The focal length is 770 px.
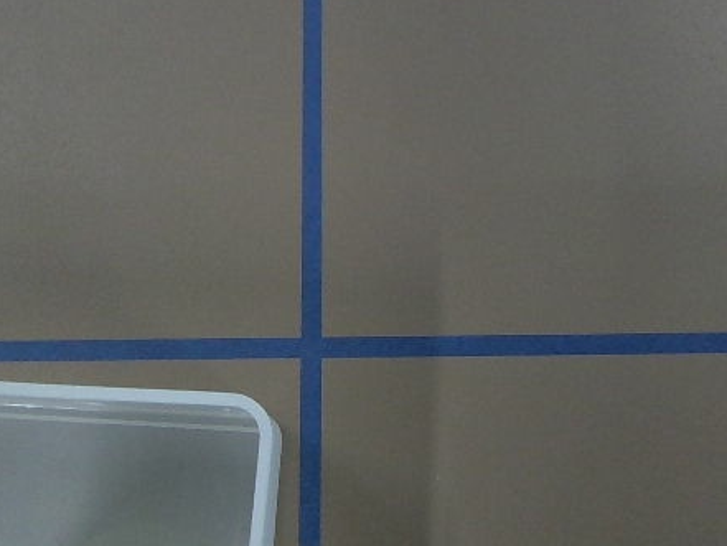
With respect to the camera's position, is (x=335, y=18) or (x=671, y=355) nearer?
(x=671, y=355)

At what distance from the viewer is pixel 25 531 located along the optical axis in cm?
35.8

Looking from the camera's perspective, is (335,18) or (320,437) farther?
(335,18)

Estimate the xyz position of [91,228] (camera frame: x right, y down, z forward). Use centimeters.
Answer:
(-13.3, -2.2, 38.0)

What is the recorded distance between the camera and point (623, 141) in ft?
1.25

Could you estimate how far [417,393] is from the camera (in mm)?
364

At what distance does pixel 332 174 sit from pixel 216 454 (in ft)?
0.47

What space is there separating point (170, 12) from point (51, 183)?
0.351 ft

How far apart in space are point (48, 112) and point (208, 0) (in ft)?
0.33

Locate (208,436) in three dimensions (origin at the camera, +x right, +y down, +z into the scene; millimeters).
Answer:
(-72, 76, 362)

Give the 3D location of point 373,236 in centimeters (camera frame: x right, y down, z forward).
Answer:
(0.5, -1.8, 37.6)

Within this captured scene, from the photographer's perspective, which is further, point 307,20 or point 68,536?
point 307,20

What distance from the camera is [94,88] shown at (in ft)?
1.28

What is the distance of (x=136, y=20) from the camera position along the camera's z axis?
39.7cm

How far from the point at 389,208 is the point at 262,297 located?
7.6cm

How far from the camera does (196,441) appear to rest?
36.2 centimetres

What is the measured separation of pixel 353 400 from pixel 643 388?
13.7cm

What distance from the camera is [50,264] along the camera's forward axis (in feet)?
1.24

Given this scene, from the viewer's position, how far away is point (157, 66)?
393 mm

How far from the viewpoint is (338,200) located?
1.244ft

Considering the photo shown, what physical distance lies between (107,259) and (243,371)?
0.284ft
